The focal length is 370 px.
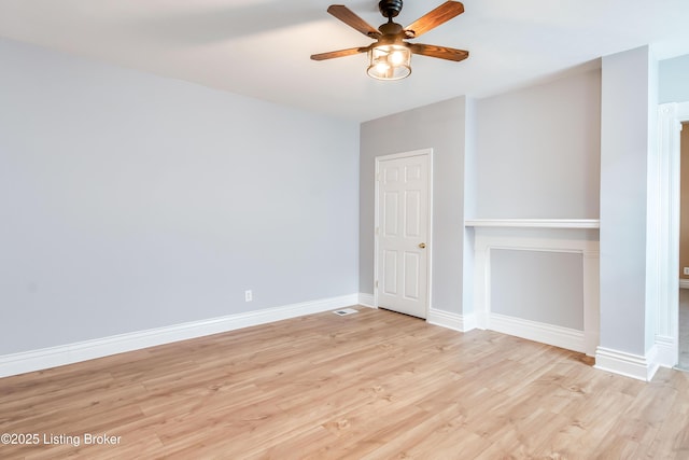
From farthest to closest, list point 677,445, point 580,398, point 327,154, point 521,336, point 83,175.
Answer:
point 327,154 → point 521,336 → point 83,175 → point 580,398 → point 677,445

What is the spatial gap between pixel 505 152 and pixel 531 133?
302mm

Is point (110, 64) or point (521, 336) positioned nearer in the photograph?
point (110, 64)

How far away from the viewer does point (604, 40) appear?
8.86 feet

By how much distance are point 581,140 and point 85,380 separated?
4.57 metres

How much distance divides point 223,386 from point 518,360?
244 centimetres

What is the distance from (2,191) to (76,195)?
1.49ft

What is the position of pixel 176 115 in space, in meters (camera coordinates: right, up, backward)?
(-1.64, 1.11, -3.58)

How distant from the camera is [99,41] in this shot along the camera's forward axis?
2793 mm

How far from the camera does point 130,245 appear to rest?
3.33m

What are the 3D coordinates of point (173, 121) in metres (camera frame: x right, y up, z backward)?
(-1.66, 1.06, -3.57)

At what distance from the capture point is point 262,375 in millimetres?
2873

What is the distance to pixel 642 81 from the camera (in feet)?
9.21

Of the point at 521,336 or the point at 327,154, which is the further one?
the point at 327,154

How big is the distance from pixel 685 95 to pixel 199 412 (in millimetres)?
4342

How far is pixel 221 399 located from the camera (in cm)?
250

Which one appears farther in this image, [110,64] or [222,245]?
[222,245]

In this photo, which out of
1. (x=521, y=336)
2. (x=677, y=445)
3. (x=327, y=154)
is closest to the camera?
(x=677, y=445)

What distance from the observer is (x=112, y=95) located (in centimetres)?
323

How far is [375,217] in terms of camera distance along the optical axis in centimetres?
497

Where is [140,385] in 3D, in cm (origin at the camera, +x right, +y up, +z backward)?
(-149, -114, -270)

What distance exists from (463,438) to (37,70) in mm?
4011

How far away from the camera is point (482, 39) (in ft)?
8.88
